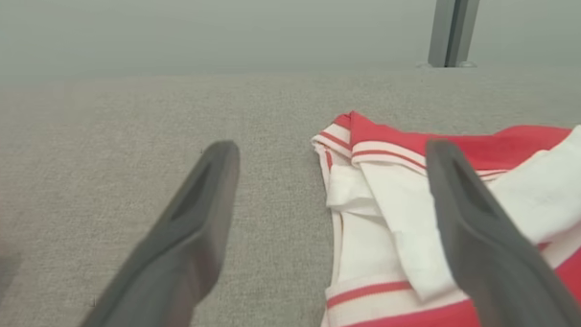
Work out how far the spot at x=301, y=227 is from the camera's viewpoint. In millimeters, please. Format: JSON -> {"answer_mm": 245}
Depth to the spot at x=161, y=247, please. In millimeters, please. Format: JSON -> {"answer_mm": 78}
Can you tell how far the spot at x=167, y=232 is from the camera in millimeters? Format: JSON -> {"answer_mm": 81}
